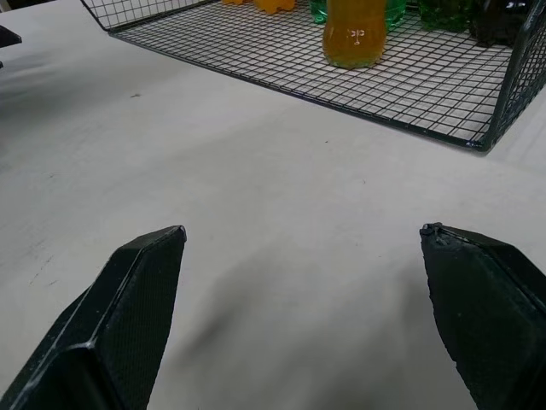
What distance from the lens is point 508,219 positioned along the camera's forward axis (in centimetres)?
14.4

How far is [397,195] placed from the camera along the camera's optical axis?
0.16 m

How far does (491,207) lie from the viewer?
0.15m

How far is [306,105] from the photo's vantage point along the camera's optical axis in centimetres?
23.8

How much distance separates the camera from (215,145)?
216 mm

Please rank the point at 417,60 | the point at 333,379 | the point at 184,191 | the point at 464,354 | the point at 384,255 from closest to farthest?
the point at 464,354 < the point at 333,379 < the point at 384,255 < the point at 184,191 < the point at 417,60

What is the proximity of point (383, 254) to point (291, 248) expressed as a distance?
3.9cm

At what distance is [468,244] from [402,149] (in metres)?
0.12

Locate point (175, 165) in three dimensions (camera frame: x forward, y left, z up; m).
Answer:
(0.206, 0.057, 0.023)

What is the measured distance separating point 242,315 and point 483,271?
8.4 cm

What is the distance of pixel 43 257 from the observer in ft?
0.54

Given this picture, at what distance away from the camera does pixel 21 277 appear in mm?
157

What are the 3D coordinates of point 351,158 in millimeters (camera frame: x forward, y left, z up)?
(188, -46, 25)

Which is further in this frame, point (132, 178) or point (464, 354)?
point (132, 178)

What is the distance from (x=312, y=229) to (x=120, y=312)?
0.10 m

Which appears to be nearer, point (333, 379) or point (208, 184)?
point (333, 379)

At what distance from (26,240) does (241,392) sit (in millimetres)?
141

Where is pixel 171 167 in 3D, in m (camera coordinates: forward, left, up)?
(0.205, 0.059, 0.022)

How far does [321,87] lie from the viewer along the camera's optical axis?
25.6 centimetres

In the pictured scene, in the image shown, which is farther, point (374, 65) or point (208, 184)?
point (374, 65)

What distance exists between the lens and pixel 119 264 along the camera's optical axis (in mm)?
71

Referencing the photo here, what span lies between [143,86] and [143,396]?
28.9 centimetres

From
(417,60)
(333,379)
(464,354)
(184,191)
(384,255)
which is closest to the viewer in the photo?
(464,354)
